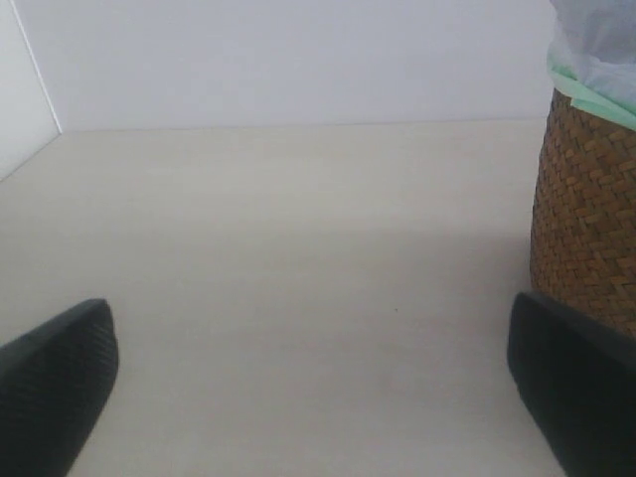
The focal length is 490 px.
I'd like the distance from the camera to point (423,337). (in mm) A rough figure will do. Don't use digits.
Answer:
three hundred fifty millimetres
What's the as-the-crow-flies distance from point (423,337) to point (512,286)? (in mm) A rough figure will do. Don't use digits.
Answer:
ninety-two millimetres
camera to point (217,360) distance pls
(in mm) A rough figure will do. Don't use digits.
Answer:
three hundred forty-six millimetres
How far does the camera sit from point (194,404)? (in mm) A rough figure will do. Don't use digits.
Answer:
three hundred sixteen millimetres
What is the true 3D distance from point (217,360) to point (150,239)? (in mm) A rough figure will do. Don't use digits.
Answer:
one hundred seventy-seven millimetres
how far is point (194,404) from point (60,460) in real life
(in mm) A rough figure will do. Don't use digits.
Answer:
two hundred thirty-one millimetres
